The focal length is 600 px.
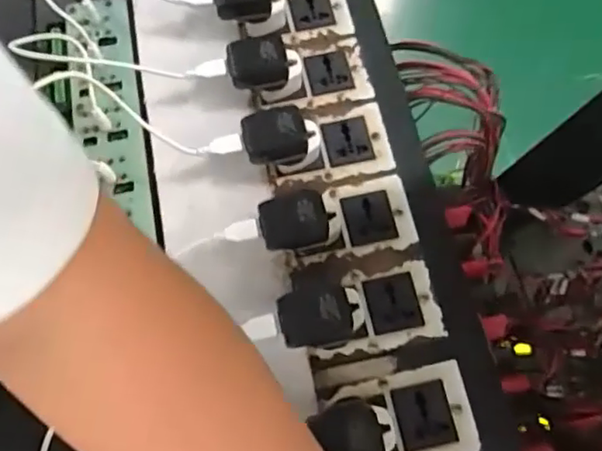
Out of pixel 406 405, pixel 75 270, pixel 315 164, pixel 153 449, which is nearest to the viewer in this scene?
pixel 75 270

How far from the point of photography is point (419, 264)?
49.1cm

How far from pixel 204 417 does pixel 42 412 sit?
0.06 m

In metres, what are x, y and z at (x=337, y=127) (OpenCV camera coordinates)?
(0.032, -0.088, 0.520)

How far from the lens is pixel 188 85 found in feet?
1.70

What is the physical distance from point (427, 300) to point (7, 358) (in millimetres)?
336

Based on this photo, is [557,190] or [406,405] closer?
[406,405]

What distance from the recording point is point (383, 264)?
1.606ft

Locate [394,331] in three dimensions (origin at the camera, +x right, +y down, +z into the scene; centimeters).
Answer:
(7.1, 7.8, 47.8)

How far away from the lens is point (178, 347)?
0.769 feet

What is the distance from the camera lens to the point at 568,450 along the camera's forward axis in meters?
0.55

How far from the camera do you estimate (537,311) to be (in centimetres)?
55.1

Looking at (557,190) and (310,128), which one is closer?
(310,128)

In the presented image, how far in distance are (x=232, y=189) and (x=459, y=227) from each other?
0.21m

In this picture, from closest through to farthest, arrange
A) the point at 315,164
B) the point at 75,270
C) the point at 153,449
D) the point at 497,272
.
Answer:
1. the point at 75,270
2. the point at 153,449
3. the point at 315,164
4. the point at 497,272

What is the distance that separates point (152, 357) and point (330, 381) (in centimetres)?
25.7

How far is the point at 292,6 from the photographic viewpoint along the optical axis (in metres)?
0.55

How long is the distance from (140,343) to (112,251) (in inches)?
1.50

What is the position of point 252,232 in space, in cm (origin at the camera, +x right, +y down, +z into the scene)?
(-3.7, 0.3, 44.8)

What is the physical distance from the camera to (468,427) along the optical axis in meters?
0.46

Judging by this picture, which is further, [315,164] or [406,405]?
[315,164]

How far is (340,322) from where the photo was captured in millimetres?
423

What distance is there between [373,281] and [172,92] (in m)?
0.24
